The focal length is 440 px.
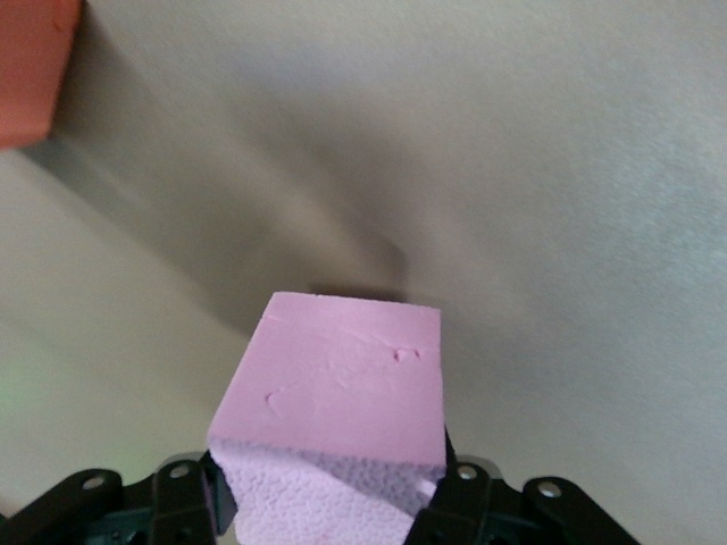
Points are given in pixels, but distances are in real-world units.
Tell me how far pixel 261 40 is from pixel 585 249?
13.1 centimetres

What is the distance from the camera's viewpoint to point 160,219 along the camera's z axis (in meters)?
0.18

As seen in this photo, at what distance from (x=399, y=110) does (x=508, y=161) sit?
0.131ft

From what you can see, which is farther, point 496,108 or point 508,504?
point 496,108

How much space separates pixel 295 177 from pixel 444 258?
64mm

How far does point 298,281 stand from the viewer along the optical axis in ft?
0.61

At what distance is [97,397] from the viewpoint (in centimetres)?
25.4

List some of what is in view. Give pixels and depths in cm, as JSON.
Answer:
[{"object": "pink cube", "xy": [336, 393], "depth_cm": 12.4}]

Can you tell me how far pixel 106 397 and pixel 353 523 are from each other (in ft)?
0.64

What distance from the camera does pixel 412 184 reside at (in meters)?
0.16

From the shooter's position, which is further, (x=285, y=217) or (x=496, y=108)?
(x=285, y=217)

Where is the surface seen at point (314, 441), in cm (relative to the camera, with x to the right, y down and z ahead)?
(-1.3, 4.2, 11.1)

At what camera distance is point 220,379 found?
8.91 inches

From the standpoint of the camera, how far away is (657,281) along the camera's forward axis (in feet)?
0.52

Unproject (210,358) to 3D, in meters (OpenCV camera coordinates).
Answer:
(-0.078, 0.040, 0.219)

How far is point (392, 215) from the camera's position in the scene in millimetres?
163

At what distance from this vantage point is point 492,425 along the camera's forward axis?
0.21 m

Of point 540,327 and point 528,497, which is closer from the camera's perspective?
point 528,497
